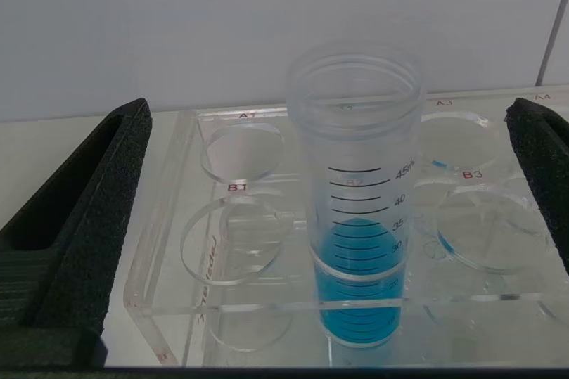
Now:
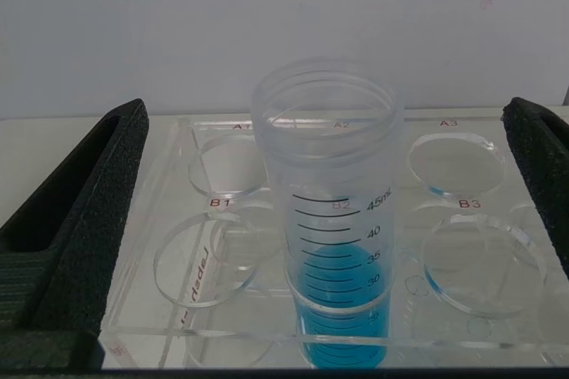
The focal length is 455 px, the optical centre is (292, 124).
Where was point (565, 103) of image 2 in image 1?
[545, 79]
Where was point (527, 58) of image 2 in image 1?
[511, 37]
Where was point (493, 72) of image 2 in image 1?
[479, 52]
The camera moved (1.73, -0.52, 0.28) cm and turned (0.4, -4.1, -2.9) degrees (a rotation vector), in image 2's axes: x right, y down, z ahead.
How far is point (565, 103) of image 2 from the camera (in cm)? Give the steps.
In image 1: (545, 79)
Lens distortion: small
Without the rotation = (545, 79) rotated by (-0.4, 4.1, 2.9) degrees = (591, 95)
Disparity in x = 591 − 565 = 26 px
Pixels from centre = 591 − 292 = 299 px
Depth = (focal length × move right − pixels from centre × move ahead) ÷ disparity = (455 × 1.73 − 299 × 0.28) ÷ 26 = (787.15 − 83.72) ÷ 26 = 703.43 ÷ 26 = 27.1 cm
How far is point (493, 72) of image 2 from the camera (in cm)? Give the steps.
In image 1: (479, 52)
Lens distortion: small
Without the rotation = (479, 52) rotated by (-0.4, 4.1, 2.9) degrees = (522, 64)
Disparity in x = 522 − 493 = 29 px
Pixels from centre = 522 − 292 = 230 px
Depth = (focal length × move right − pixels from centre × move ahead) ÷ disparity = (455 × 1.73 − 230 × 0.28) ÷ 29 = (787.15 − 64.4) ÷ 29 = 722.75 ÷ 29 = 24.9 cm
